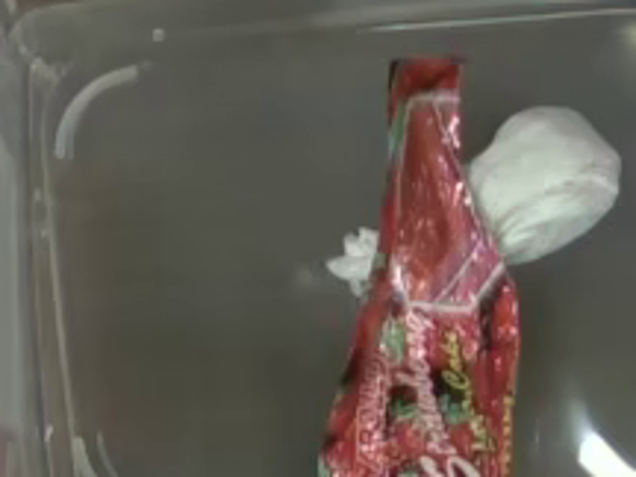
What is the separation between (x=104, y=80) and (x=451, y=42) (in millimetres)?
113

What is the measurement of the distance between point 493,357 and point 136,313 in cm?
10.5

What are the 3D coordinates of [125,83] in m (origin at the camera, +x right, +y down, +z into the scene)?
(-0.063, -0.051, 0.312)

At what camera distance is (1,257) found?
23.8 centimetres

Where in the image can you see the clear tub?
(13, 225)

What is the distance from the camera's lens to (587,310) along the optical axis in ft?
1.073

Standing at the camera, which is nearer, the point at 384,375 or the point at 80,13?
the point at 384,375

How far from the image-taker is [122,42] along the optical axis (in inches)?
12.33

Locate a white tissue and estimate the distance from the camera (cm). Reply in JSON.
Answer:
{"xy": [546, 181], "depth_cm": 29.6}

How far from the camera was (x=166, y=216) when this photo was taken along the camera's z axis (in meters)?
0.307

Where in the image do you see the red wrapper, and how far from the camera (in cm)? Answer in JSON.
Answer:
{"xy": [422, 343], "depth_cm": 28.1}

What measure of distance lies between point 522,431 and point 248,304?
9.2 centimetres

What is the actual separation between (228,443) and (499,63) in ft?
0.494

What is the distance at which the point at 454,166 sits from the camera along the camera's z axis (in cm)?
28.2

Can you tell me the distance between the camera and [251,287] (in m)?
0.308

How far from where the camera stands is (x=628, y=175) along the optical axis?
1.111 ft

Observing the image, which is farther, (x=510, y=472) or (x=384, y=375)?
(x=510, y=472)

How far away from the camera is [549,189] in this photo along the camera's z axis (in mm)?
296

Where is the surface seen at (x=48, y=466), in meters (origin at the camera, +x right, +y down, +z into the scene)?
(-0.082, 0.070, 0.282)
